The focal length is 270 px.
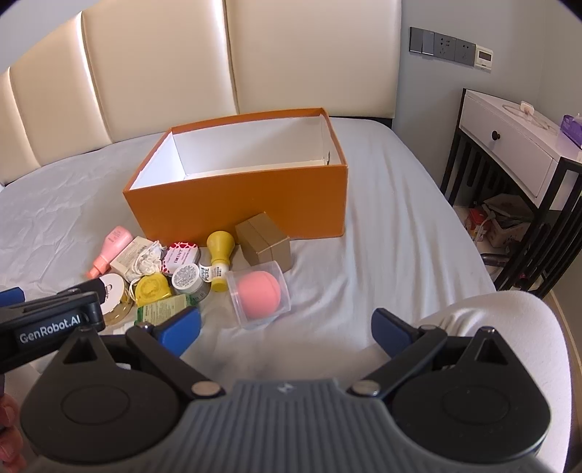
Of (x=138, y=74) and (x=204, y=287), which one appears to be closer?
(x=204, y=287)

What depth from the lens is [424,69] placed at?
2.063ft

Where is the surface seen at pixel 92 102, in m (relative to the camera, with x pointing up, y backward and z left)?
(0.469, -0.617, 0.637)

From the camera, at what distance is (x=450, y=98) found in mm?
683

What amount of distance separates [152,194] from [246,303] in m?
0.186

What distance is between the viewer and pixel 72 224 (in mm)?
459

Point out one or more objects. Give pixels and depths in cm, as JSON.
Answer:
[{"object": "brown cube box", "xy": [265, 242], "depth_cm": 30.4}, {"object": "pink sponge", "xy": [259, 295], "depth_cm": 26.5}, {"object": "open orange box", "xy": [236, 203], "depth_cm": 32.6}, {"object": "yellow bulb-shaped bottle", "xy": [218, 258], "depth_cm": 34.0}]

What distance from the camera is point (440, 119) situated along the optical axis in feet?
2.445

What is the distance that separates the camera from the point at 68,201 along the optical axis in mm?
534

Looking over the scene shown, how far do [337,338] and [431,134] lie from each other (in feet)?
2.729

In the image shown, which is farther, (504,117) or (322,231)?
(504,117)

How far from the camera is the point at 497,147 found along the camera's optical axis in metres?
0.543

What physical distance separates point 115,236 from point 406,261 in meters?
0.430

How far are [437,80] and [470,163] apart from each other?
351 millimetres

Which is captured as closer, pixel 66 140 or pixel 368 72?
pixel 368 72

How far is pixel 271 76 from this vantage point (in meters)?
0.610

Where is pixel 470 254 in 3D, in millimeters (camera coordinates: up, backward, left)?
(-10, -341, -268)

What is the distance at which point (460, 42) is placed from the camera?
53.6 centimetres
